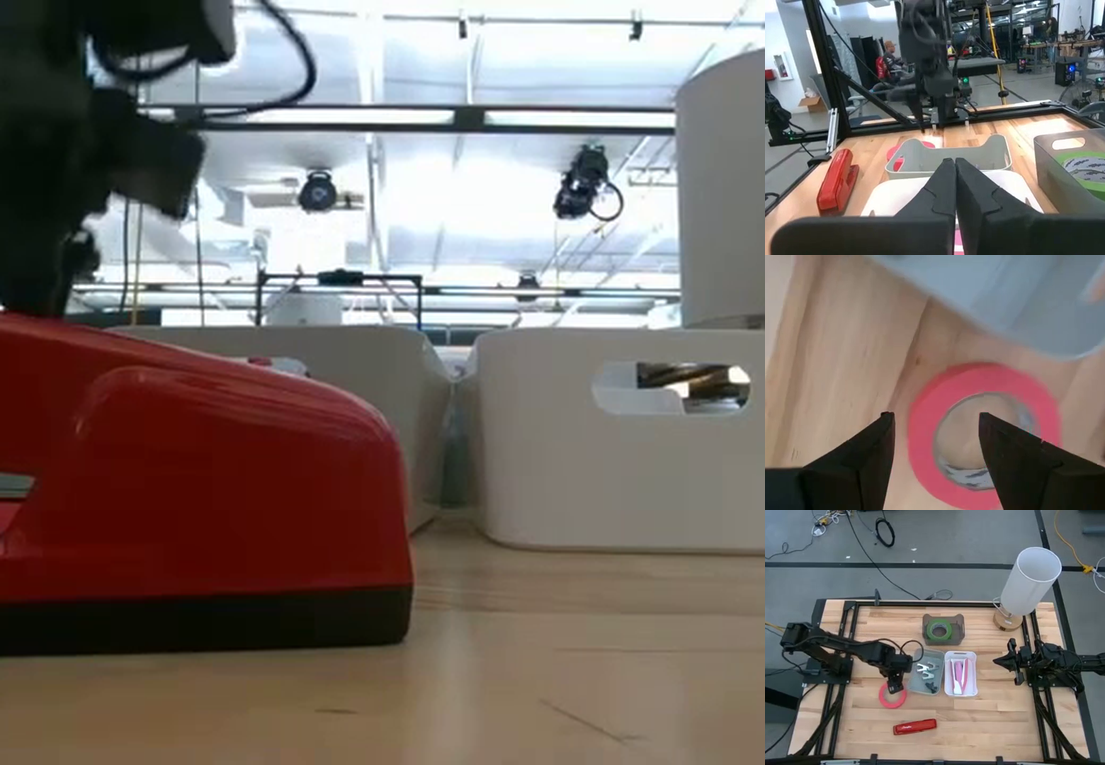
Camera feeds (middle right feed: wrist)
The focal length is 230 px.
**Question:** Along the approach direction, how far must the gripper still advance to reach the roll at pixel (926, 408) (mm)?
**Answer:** 45

